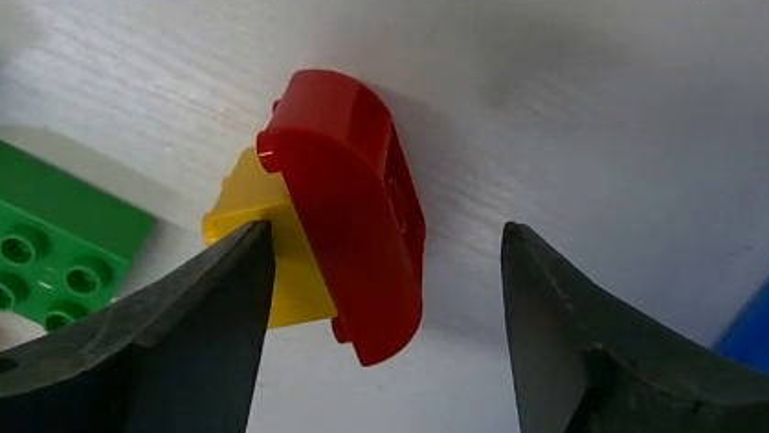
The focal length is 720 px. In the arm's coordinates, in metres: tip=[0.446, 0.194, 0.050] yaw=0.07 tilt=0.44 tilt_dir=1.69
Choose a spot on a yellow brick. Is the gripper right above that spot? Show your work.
Yellow brick: pixel (256, 195)
Where the gripper would land: (384, 237)
Gap right in the picture: about -0.028 m
Gap up in the picture: about 0.005 m
Picture right, in the arm's axes = (cos(yaw), sin(yaw)) = (cos(0.07), sin(0.07)) = (0.998, 0.070)
Picture up, in the arm's axes = (-sin(yaw), cos(yaw)) = (-0.070, 0.998)
Move = gap right * picture right + gap up * picture up = -0.028 * (0.998, 0.070) + 0.005 * (-0.070, 0.998) = (-0.028, 0.003) m
Goal = tip + move = (0.446, 0.194) + (-0.028, 0.003) = (0.418, 0.197) m
Length of the move = sqrt((-0.028)^2 + 0.003^2) = 0.028 m
Lined up (within 0.02 m)? 0.028 >= 0.02, so no
